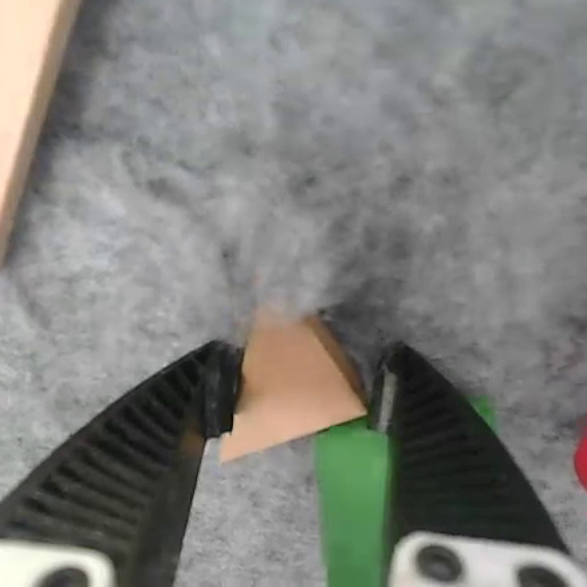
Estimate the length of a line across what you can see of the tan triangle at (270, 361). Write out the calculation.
Real size ≈ 2.5 cm
Edge pixels: (256, 317), (296, 438)
Apparent size = √((296 − 256)² + (438 − 317)²) = 127 px
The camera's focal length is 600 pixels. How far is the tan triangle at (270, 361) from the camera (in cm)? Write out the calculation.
Depth = focal length × real size / apparent size = 600 × 2.5 / 127 = 11.8 cm
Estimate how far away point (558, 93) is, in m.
0.09
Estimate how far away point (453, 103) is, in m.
0.09
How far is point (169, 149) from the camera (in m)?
0.10
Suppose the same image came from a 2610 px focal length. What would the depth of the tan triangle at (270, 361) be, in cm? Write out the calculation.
Depth = focal length × real size / apparent size = 2610 × 2.5 / 127 = 51.4 cm
